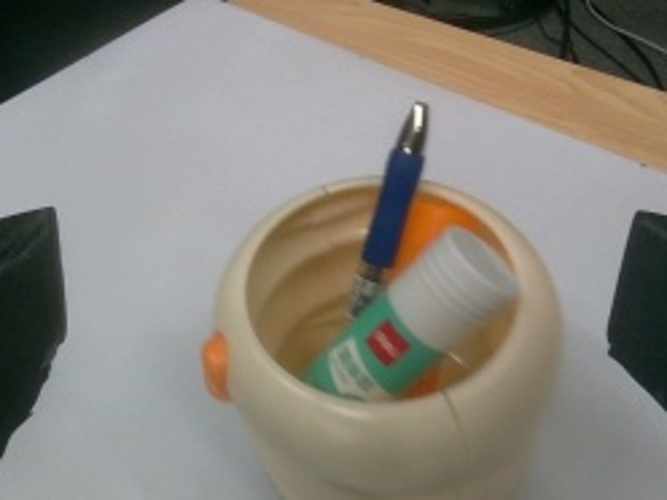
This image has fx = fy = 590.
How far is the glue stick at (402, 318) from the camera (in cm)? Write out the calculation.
True span ≈ 2.3 cm
Endpoints: (379, 294), (438, 356)
Span in the image = √((438 - 379)² + (356 - 294)²) = 86 px
Depth = focal length × true span / span in the image = 590 × 2.3 / 86 = 15.8 cm
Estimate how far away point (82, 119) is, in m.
0.428
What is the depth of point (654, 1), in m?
1.546
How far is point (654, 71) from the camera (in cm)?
135.2
